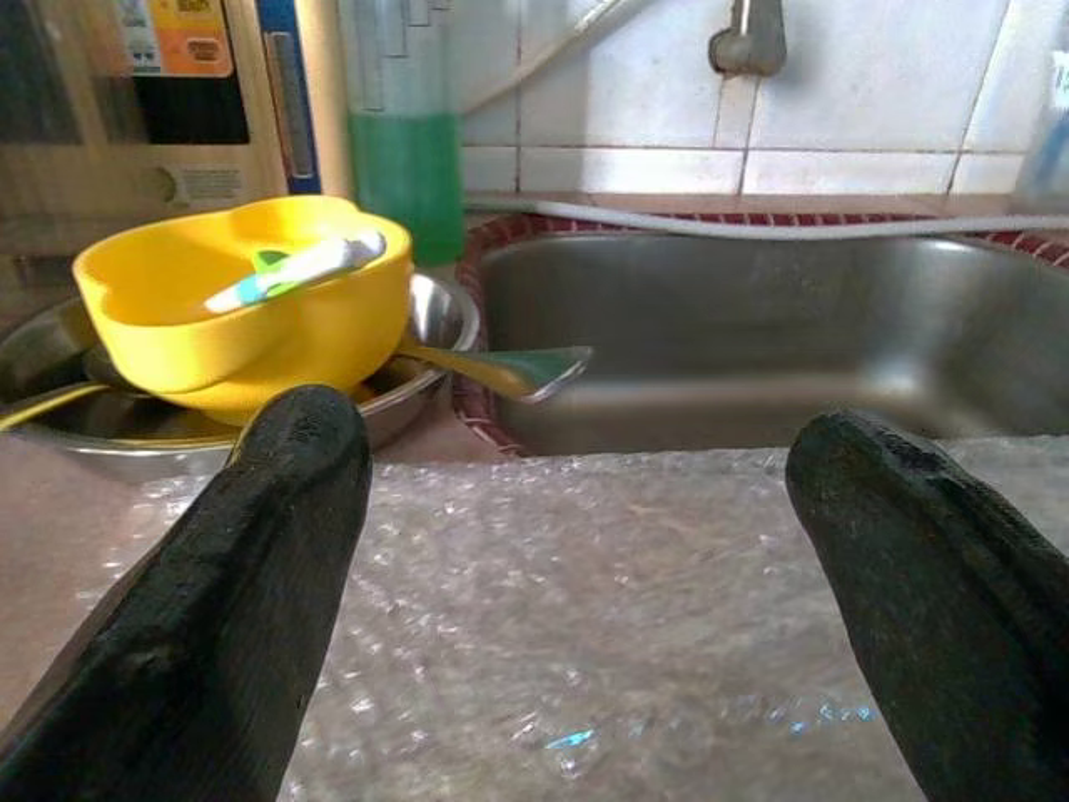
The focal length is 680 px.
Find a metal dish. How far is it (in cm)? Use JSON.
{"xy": [131, 421], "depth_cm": 21.8}
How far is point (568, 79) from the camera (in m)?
0.52
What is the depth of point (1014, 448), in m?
0.20
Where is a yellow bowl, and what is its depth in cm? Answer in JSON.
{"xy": [146, 279], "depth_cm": 24.0}
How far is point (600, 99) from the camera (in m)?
0.53
